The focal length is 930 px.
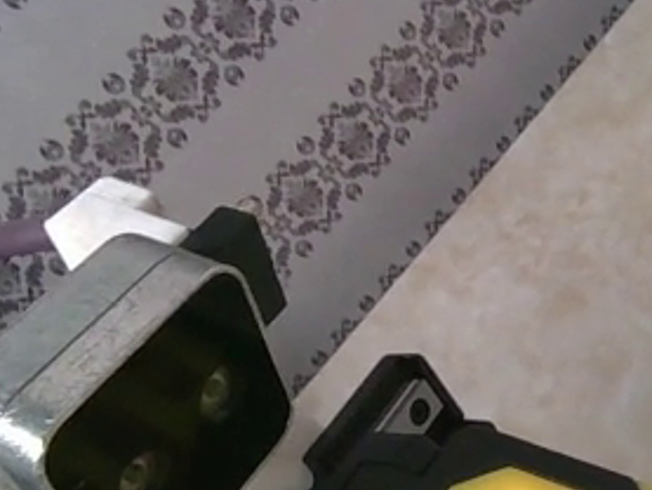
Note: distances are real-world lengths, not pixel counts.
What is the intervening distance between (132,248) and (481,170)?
666mm

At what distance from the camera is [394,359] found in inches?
8.22

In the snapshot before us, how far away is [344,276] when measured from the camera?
76.9 cm

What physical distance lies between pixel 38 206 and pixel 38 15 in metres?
0.12

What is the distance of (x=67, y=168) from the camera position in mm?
662

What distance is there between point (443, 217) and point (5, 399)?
2.218ft

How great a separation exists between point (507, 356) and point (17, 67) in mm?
363

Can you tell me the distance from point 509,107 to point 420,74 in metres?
0.09

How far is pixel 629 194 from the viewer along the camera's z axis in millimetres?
586

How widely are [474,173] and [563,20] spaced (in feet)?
0.50

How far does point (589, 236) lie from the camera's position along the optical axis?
1.930ft

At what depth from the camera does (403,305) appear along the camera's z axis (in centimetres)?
68.3

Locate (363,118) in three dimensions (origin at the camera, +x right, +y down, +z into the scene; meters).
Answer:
(0.032, -0.098, 0.736)

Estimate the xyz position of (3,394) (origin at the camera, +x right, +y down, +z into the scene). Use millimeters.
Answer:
(-43, 20, 132)

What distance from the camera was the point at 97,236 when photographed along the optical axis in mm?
173

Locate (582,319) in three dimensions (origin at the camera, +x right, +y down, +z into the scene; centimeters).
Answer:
(15.6, 4.5, 54.7)

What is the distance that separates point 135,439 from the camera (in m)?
0.14

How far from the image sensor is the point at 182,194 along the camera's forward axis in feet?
2.29
